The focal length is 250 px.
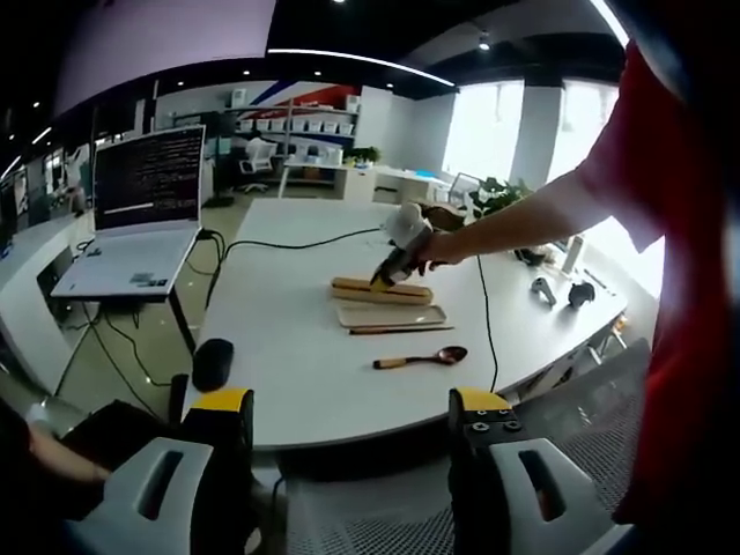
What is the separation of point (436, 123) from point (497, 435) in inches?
250.93

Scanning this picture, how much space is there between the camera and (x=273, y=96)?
4361 millimetres

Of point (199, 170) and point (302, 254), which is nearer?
point (199, 170)

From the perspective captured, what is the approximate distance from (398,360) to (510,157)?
4103 millimetres

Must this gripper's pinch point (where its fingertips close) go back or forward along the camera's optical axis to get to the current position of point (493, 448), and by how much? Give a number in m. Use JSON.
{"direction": "back", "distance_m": 0.068}

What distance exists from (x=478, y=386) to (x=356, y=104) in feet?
21.294

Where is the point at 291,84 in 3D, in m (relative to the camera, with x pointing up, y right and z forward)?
(4.677, -1.682, 4.336)

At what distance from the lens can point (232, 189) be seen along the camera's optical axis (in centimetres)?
483.4

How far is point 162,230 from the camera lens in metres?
0.447

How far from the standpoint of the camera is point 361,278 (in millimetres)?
632

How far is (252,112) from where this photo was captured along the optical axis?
4.379 metres

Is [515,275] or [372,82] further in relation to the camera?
[372,82]

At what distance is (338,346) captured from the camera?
420 millimetres

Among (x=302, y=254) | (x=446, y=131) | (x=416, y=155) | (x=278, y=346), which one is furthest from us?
(x=416, y=155)

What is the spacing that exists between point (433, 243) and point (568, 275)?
3.849 ft

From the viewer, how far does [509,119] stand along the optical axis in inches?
112.92

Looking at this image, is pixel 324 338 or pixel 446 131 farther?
pixel 446 131

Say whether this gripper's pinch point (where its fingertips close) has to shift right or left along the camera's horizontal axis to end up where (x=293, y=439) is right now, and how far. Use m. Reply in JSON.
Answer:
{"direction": "left", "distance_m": 0.086}

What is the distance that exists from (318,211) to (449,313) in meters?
0.770

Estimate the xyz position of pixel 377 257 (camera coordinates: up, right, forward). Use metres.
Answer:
(0.068, 0.048, 0.754)

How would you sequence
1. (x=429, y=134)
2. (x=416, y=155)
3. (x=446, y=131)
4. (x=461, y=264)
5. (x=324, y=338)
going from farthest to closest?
(x=416, y=155), (x=429, y=134), (x=446, y=131), (x=461, y=264), (x=324, y=338)

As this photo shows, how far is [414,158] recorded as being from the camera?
19.409ft

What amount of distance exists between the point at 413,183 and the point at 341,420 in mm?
4691

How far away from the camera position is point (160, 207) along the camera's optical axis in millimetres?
428

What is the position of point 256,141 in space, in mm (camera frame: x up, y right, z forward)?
(3109, -2390, 4528)

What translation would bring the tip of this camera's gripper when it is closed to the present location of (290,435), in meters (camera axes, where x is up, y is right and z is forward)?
(-0.154, -0.090, 0.139)

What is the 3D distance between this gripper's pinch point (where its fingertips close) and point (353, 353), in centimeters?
29.8
